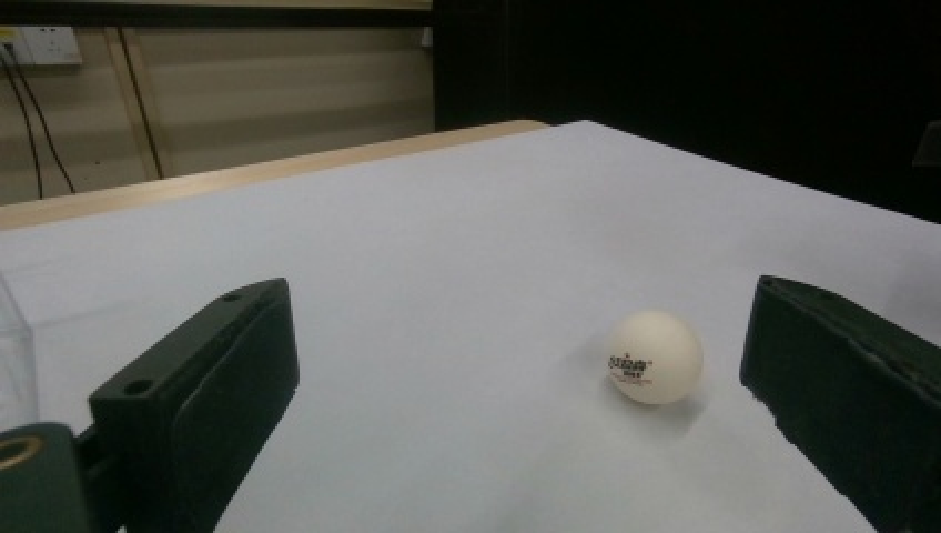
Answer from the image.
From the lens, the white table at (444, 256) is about 31 cm away.
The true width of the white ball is 4 cm.
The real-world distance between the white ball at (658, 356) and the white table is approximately 15 cm.
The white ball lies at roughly 19 cm from the camera.
